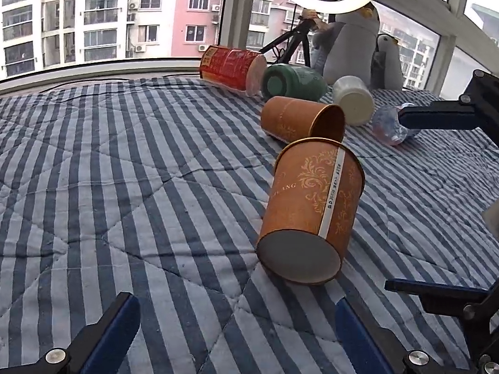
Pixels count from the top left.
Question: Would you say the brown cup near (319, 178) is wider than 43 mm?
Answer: Yes

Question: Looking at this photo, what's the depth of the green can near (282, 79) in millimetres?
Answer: It's about 440 mm away.

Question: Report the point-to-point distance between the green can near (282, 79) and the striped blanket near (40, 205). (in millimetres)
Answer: They're about 398 mm apart.

